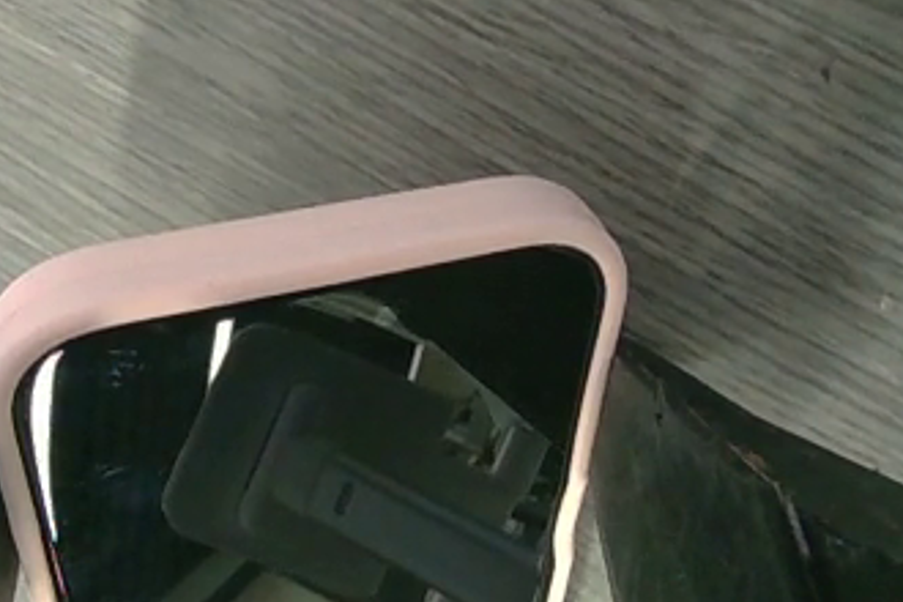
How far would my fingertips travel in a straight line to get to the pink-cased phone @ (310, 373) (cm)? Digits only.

2.8

